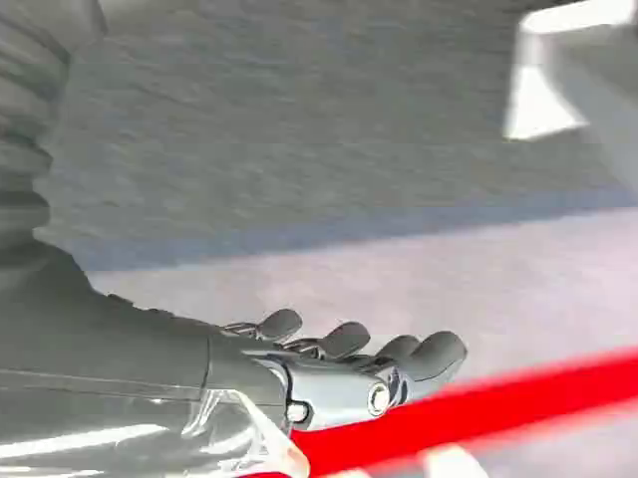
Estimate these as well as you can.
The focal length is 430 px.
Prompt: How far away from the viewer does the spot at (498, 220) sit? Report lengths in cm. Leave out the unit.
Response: 137

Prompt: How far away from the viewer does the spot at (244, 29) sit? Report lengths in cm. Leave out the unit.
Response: 90

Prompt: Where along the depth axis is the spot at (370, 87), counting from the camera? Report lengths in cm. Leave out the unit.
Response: 102

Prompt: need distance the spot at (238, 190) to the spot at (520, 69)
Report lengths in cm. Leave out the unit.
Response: 76

